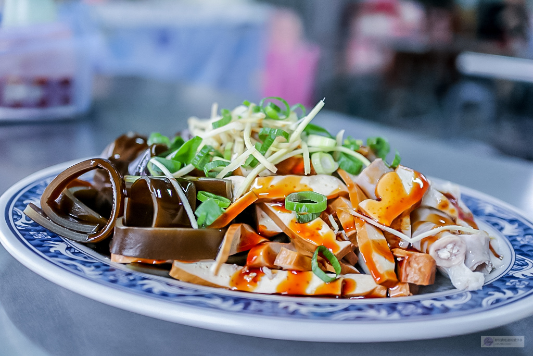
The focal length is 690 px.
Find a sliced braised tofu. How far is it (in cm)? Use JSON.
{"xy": [257, 280], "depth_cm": 24.3}
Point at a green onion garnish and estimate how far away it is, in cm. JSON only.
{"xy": [306, 205], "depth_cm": 26.7}
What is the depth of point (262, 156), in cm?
28.8
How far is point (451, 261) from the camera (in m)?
0.254
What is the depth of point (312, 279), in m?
0.245
